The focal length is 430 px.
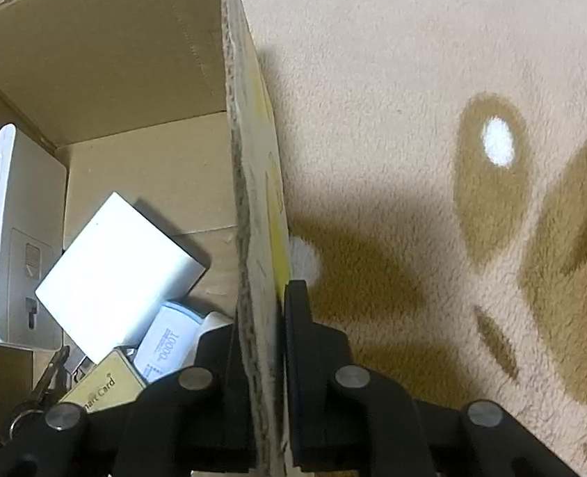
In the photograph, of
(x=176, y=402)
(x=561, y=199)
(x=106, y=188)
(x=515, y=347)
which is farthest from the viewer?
(x=106, y=188)

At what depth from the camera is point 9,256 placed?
16.3 centimetres

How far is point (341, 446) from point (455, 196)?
0.153m

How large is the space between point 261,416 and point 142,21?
0.528ft

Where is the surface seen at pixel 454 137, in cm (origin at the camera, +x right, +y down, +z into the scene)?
(8.4, -5.1, 20.8)

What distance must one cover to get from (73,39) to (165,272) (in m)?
0.112

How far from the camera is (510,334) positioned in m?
0.167

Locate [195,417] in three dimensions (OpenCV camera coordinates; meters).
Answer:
(-0.019, 0.036, 0.078)

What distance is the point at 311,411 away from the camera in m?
0.076

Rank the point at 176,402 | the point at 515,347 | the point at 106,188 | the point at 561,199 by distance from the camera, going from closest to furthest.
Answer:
the point at 176,402, the point at 515,347, the point at 561,199, the point at 106,188

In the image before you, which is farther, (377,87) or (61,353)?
(377,87)

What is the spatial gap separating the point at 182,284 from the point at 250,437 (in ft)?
0.368

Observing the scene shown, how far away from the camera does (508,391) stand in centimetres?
15.8

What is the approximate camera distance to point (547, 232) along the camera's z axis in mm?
181

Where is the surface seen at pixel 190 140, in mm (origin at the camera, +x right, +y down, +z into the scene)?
(-55, -51, 219)

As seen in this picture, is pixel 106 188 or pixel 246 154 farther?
pixel 106 188

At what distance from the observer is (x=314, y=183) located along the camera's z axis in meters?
0.208

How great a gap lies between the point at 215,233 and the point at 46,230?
0.292 ft

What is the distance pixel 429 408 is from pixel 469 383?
0.098 meters

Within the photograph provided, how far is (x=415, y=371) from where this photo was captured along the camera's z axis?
6.64 inches

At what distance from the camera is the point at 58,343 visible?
187mm

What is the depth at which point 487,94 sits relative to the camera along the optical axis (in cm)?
21.5

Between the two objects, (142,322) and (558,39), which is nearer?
(142,322)
